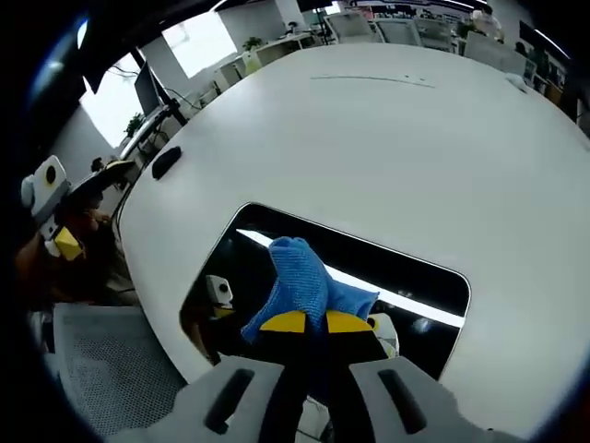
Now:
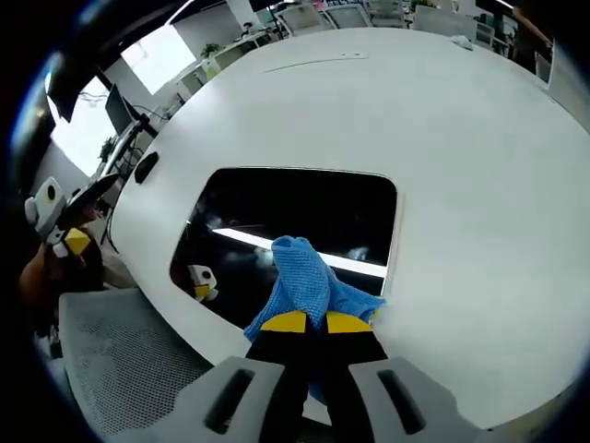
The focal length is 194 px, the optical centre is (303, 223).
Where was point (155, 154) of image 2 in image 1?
[178, 149]
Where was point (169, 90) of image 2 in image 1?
[206, 77]
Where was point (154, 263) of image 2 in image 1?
[161, 285]
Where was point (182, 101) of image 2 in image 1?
[218, 91]
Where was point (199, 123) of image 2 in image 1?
[232, 123]
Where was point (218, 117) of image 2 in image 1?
[255, 122]
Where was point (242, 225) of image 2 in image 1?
hidden
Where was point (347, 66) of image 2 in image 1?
[406, 91]
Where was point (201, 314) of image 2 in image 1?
hidden
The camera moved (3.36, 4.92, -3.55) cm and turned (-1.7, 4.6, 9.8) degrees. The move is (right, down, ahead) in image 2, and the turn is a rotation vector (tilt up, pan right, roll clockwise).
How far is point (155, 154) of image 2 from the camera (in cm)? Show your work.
In image 1: (178, 149)
Lens distortion: too large to triangulate
Depth by eye ≈ 39.2 cm
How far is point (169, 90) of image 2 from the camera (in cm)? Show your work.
In image 1: (206, 77)
Lens distortion: too large to triangulate
Depth by eye ≈ 267.0 cm
